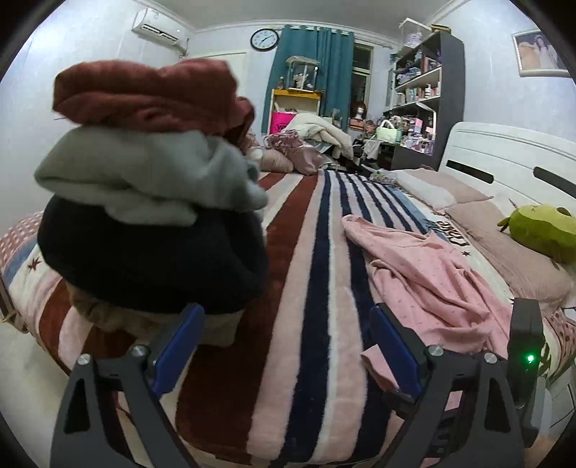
**Give the pixel coordinates of the striped blanket. Don't guess: give 'missing' if it isn't shown.**
(317, 274)

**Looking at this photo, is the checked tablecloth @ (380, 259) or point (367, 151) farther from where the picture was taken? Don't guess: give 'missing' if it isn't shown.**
missing

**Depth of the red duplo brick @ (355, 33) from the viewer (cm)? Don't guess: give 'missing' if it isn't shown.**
missing

